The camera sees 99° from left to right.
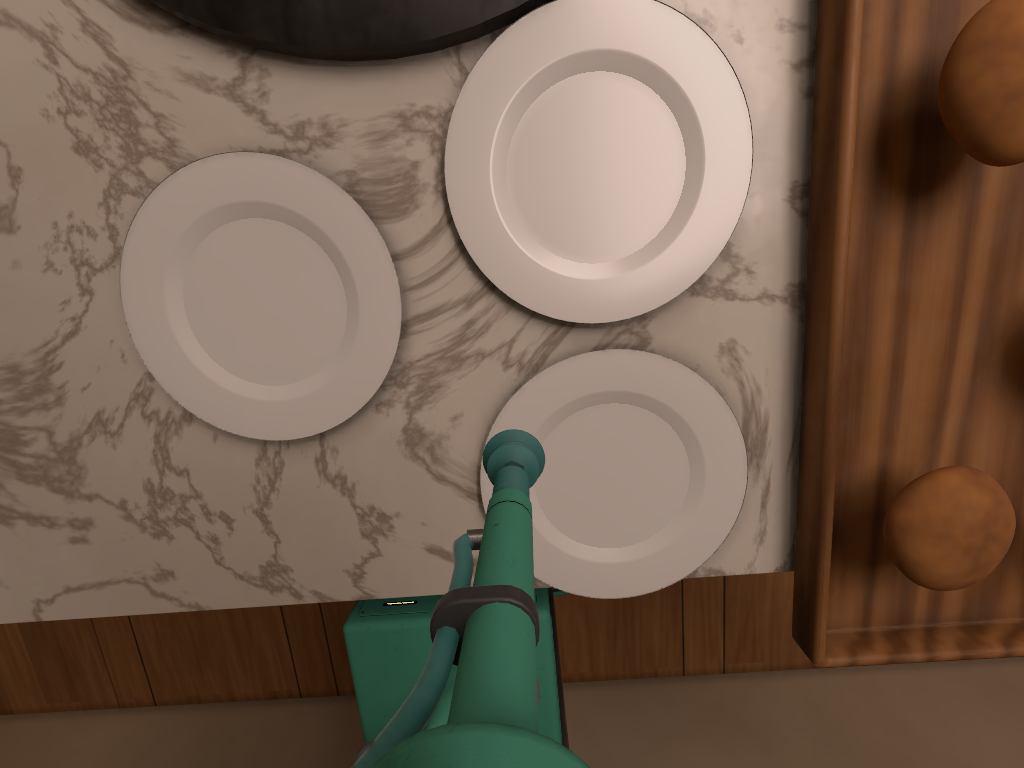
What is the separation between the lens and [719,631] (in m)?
1.61

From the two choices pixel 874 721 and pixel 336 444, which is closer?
pixel 336 444

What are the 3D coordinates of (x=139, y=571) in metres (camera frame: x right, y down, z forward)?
(-0.497, 0.250, 0.579)

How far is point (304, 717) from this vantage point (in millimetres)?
1636

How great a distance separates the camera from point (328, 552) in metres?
0.57

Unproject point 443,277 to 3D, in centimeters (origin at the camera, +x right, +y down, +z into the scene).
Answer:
(-7.8, -12.1, 49.3)

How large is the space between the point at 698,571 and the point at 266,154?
0.70 m

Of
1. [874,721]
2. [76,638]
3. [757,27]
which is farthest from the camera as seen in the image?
[76,638]

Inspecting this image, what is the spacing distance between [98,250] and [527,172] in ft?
1.63

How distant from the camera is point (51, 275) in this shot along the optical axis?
0.50 metres

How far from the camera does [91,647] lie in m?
1.70

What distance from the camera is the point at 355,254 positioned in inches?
18.79

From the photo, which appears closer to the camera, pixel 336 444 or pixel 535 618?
pixel 535 618

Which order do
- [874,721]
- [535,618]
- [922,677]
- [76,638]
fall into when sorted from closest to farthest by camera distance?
[535,618] < [874,721] < [922,677] < [76,638]

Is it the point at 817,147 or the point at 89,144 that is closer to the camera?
the point at 817,147

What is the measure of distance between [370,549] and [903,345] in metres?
0.68

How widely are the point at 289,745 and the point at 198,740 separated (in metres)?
0.36

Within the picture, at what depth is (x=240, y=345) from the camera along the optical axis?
1.670 feet

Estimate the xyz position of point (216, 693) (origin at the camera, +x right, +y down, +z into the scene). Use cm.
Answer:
(-117.6, 123.2, 172.6)

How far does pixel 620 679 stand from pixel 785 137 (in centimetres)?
185.3

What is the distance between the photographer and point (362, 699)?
650mm

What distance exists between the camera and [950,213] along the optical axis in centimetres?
45.9

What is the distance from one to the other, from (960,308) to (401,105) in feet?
2.12
